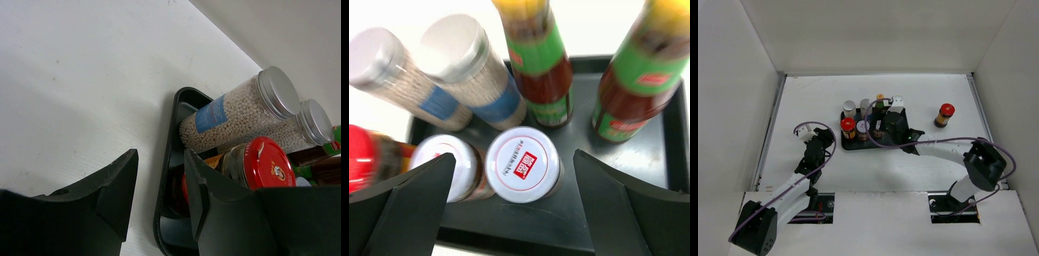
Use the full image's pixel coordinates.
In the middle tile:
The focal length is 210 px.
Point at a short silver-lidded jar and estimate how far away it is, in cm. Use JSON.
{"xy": [524, 164], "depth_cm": 17.0}
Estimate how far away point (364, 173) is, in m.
0.158
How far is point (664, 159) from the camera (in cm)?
23.1
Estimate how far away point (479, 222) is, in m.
0.261
